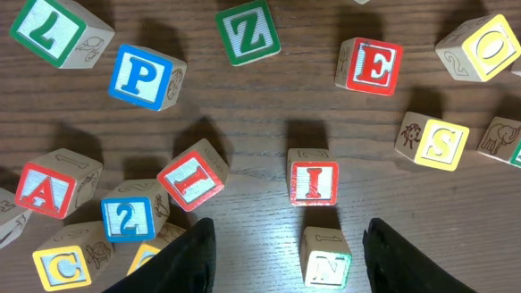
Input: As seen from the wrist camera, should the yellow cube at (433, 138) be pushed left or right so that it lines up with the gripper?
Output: left
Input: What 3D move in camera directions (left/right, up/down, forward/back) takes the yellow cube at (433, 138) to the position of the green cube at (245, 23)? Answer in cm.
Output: left: 12 cm, up: 6 cm, back: 2 cm
